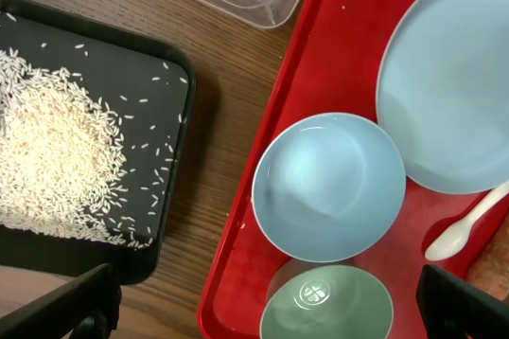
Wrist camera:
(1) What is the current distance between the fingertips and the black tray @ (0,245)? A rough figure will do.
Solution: Approx. 10 in
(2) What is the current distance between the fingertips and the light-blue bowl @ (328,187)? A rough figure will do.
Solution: Approx. 8 in
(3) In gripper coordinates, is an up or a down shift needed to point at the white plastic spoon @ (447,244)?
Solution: Down
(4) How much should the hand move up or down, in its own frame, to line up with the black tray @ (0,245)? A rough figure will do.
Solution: 3 in down
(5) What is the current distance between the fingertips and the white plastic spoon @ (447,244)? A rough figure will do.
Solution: Approx. 11 in
